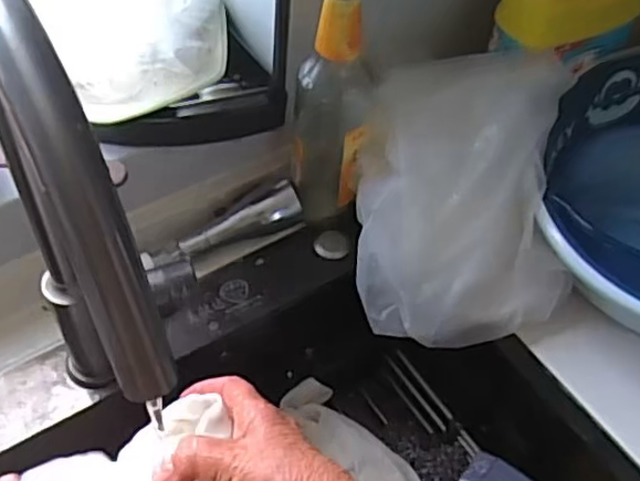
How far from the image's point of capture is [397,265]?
57.0cm

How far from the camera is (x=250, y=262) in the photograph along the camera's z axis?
0.643 meters

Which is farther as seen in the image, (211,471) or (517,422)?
(517,422)

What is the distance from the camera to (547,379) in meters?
0.590

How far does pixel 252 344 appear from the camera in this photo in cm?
70.1

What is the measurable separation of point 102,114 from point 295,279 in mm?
228

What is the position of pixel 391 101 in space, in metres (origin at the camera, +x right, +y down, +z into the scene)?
(0.061, -0.118, 0.590)

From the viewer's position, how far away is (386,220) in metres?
0.567

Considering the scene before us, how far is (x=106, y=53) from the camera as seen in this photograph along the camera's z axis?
0.595 meters

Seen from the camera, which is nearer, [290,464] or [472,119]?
[290,464]

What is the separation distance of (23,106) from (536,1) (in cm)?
49.2

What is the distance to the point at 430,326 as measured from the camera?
588mm

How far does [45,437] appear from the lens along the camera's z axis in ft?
1.746

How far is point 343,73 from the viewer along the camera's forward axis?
1.821 ft

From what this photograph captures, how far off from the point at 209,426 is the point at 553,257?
1.050 feet

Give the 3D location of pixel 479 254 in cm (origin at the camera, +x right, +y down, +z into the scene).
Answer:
(12.9, 1.2, 56.6)

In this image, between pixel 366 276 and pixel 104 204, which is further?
pixel 366 276

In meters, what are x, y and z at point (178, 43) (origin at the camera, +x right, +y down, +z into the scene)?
(-0.118, -0.164, 0.570)

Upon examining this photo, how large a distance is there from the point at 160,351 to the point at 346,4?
33.1 cm

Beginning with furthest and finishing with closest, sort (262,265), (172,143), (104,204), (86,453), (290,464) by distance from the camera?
(262,265) → (172,143) → (86,453) → (290,464) → (104,204)

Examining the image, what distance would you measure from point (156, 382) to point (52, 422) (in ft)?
1.056

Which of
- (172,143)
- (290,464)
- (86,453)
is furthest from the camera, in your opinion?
(172,143)

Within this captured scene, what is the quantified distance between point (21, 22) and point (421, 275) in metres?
0.400
